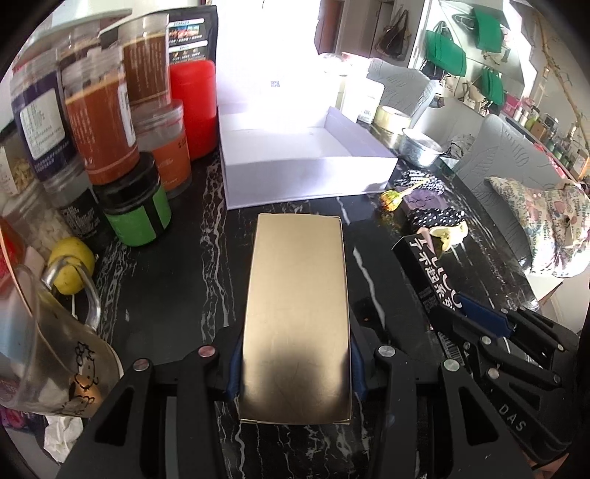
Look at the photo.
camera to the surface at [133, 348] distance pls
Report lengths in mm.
142
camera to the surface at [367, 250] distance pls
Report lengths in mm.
236
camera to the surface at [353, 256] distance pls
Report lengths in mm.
230
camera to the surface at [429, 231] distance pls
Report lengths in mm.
259
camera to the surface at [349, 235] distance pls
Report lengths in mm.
246
